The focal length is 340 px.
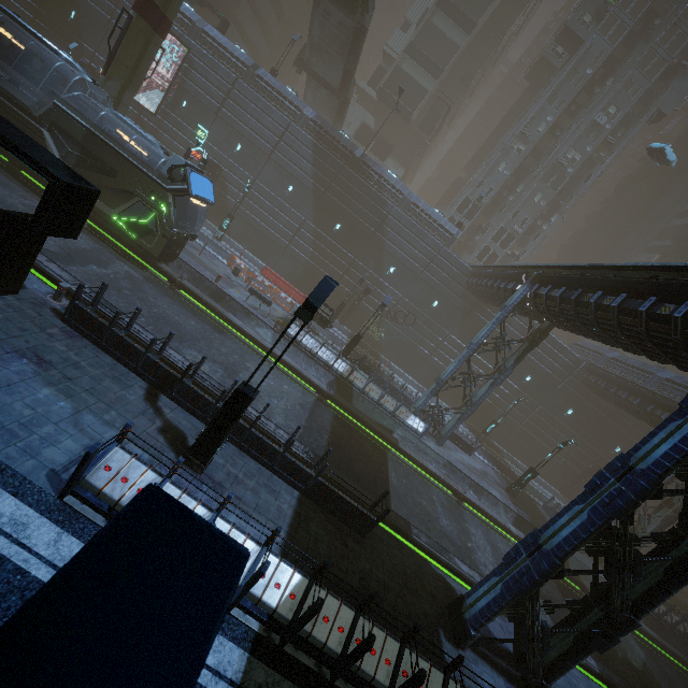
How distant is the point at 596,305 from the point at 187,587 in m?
16.7

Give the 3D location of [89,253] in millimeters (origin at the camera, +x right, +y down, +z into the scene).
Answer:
(-11848, -4233, 16031)

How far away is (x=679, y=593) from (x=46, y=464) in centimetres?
5337

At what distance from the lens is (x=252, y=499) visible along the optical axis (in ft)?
29.0

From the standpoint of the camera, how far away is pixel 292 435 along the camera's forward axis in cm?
1075

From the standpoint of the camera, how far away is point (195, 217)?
62.3ft

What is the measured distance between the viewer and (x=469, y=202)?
44562 mm

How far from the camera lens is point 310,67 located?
33188mm

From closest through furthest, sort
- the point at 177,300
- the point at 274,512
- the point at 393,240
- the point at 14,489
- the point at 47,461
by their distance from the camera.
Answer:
the point at 14,489 < the point at 47,461 < the point at 274,512 < the point at 177,300 < the point at 393,240

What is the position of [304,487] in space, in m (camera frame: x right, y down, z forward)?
(-1.16, 4.26, 10.21)

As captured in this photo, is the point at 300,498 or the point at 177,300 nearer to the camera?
the point at 300,498

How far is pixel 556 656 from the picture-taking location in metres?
9.42

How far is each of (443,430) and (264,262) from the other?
76.0 ft

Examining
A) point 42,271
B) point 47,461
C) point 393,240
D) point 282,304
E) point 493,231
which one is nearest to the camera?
point 47,461

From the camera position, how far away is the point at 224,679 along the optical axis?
18.0 feet

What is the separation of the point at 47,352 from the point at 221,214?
28769mm

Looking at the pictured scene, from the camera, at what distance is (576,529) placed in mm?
8445

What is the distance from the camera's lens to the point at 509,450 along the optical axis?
121ft

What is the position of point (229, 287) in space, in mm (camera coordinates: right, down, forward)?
(-7135, -3517, 21438)

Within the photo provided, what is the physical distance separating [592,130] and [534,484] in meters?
42.0

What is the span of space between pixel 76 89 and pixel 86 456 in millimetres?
21141

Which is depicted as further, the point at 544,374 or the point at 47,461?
the point at 544,374
